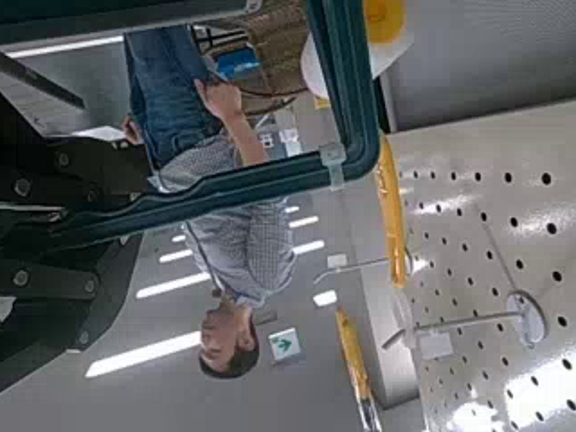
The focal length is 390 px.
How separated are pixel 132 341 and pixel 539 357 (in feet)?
12.023

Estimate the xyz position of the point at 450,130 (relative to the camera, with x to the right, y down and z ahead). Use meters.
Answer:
(0.120, -0.063, 0.279)

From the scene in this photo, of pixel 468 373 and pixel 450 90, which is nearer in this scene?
pixel 450 90

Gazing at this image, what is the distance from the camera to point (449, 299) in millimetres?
343

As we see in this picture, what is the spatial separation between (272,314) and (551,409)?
3325 mm

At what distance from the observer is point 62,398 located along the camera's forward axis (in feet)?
10.266

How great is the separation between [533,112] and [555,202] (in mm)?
51

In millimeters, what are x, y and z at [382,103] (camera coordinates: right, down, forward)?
(105, -125, 428)

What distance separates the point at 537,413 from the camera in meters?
0.261

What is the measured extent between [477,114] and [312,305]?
3.362m

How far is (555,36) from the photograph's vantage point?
212 millimetres

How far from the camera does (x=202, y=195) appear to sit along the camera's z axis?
11.8cm

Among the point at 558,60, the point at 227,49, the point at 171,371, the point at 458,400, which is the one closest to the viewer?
the point at 558,60

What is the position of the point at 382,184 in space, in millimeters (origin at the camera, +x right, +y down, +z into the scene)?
(55, -18, 223)

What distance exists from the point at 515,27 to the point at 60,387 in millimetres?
3803

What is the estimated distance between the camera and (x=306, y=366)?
3242 mm

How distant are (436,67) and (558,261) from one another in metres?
0.195

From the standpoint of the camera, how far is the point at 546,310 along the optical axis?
0.229 meters

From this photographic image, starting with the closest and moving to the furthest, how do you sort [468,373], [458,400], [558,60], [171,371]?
[558,60] → [468,373] → [458,400] → [171,371]

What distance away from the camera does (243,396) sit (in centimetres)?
312.2

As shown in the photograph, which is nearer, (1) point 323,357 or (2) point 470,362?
(2) point 470,362

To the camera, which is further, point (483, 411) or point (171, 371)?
point (171, 371)

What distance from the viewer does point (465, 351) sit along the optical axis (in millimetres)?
339
